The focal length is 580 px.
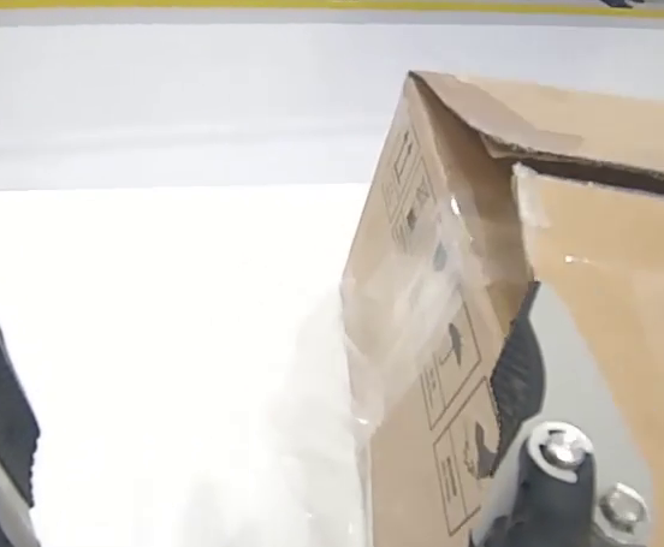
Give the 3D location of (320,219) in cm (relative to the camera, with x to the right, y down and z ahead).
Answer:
(-0.9, -4.2, 45.2)

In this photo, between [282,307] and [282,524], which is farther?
[282,307]

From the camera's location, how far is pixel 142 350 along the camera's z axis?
1.104ft

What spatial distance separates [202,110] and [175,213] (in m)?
1.327

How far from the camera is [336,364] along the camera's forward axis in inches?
14.25

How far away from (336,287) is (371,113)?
1499mm

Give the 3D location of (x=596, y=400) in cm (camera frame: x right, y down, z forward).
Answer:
(4.4, 2.1, 10.3)

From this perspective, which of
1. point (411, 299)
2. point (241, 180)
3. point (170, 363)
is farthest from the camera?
point (241, 180)

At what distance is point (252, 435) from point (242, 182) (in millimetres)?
1198

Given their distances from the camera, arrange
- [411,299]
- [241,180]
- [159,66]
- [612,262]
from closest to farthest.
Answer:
[612,262] → [411,299] → [241,180] → [159,66]

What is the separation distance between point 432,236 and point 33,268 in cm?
26.2

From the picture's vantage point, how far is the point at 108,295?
358 millimetres

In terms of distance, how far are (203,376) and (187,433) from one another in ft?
0.122

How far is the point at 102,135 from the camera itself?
4.834 feet

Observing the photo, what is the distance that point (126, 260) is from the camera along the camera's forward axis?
0.380m

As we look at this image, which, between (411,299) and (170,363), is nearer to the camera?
(411,299)

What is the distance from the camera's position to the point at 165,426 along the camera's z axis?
0.309 metres

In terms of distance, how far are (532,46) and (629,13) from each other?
86.4cm

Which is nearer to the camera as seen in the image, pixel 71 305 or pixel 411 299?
pixel 411 299

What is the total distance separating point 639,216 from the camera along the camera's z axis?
0.213 metres

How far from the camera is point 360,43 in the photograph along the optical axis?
2126mm

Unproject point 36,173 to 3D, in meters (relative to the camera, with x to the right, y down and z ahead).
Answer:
(-0.721, -0.247, 1.316)

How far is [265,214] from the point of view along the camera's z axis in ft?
1.450
